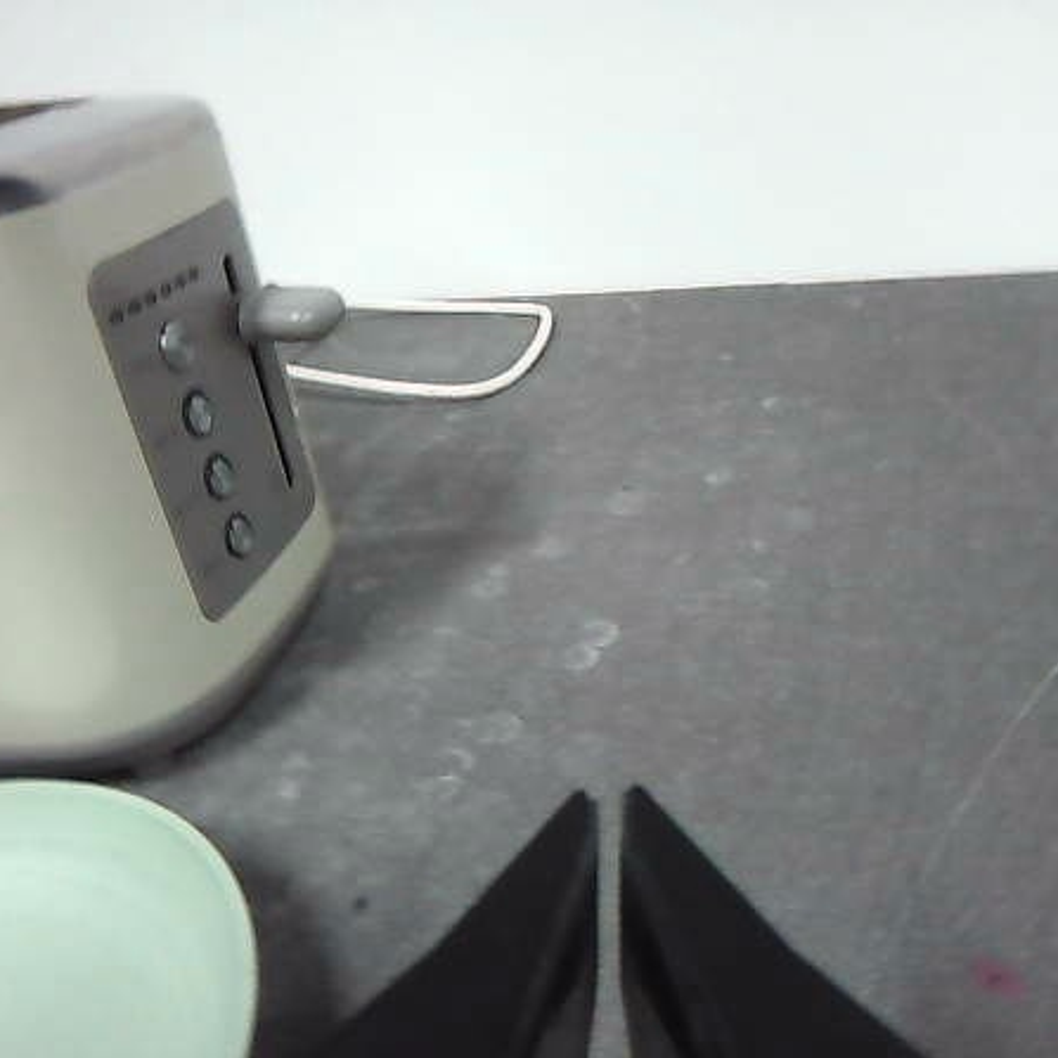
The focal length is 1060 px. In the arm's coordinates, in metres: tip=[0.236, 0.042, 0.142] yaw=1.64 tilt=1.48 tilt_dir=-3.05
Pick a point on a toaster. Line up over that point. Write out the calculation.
Toaster: pixel (81, 531)
Where the gripper would land: below the picture
Gap right in the picture ≈ -0.149 m
Gap up in the picture ≈ 0.169 m
Picture right, in the arm's axes = (cos(yaw), sin(yaw)) = (cos(1.64), sin(1.64)) = (-0.069, 0.998)
Picture up, in the arm's axes = (-sin(yaw), cos(yaw)) = (-0.998, -0.069)
Move = gap right × picture right + gap up × picture up = -0.149 × (-0.069, 0.998) + 0.169 × (-0.998, -0.069) = (-0.158, -0.160) m
New position = tip + move = (0.236, 0.042) + (-0.158, -0.160) = (0.078, -0.118) m
Length of the move = √((-0.158)² + (-0.160)²) = 0.225 m
Lined up already (within 0.02 m)? 0.225 ≥ 0.02, so no
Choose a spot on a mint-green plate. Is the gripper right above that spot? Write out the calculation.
Mint-green plate: pixel (41, 940)
Where the gripper would land: below the picture
Gap right in the picture ≈ -0.173 m
Gap up in the picture ≈ 0.114 m
Picture right, in the arm's axes = (cos(yaw), sin(yaw)) = (cos(1.64), sin(1.64)) = (-0.069, 0.998)
Picture up, in the arm's axes = (-sin(yaw), cos(yaw)) = (-0.998, -0.069)
Move = gap right × picture right + gap up × picture up = -0.173 × (-0.069, 0.998) + 0.114 × (-0.998, -0.069) = (-0.102, -0.181) m
New position = tip + move = (0.236, 0.042) + (-0.102, -0.181) = (0.134, -0.139) m
Length of the move = √((-0.102)² + (-0.181)²) = 0.208 m
Lined up (within 0.02 m)? 0.208 ≥ 0.02, so no
